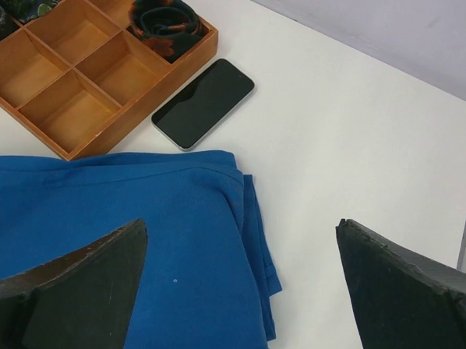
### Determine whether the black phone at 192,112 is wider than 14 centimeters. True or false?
False

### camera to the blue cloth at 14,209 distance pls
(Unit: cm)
35.4 centimeters

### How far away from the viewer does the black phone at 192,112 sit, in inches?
18.0 inches

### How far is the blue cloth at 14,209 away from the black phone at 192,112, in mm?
238 millimeters

